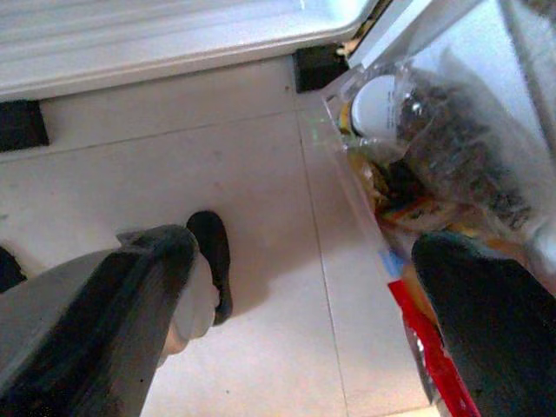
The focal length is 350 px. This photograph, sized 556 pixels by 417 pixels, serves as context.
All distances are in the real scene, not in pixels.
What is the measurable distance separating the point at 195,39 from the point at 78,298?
19.84 inches

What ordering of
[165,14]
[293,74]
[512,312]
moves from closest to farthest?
[512,312], [165,14], [293,74]

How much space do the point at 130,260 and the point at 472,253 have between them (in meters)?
0.078

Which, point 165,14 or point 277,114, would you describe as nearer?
point 165,14

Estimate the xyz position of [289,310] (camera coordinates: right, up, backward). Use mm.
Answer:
(20, -193, -648)

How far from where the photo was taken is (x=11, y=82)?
0.500 m

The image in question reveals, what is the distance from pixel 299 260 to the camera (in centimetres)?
64.0

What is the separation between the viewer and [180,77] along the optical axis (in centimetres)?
58.4

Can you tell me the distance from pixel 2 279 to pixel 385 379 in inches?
27.85

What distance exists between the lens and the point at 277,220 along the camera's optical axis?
2.065 feet

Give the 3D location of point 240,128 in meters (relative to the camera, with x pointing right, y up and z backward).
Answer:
(-0.066, 0.133, -0.603)

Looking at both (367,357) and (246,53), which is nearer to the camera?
(246,53)

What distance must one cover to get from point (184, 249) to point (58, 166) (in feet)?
2.041

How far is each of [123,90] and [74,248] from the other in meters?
0.288

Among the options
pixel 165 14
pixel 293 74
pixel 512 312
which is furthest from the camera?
pixel 293 74

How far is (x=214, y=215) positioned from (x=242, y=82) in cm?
23.1

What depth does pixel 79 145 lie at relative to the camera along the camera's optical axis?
0.598 m

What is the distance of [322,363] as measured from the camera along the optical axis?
66.0 cm

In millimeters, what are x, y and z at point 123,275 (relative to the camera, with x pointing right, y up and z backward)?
(-31, -14, -69)

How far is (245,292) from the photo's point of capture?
0.643m

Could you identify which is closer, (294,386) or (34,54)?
(34,54)

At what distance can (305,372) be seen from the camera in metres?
0.660

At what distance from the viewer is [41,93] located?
0.542m
